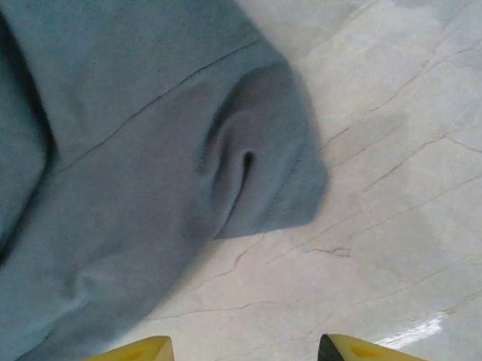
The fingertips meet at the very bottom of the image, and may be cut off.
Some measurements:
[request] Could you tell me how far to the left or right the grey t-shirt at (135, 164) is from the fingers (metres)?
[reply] left by 0.055m
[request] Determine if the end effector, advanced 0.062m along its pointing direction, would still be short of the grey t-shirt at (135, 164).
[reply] yes
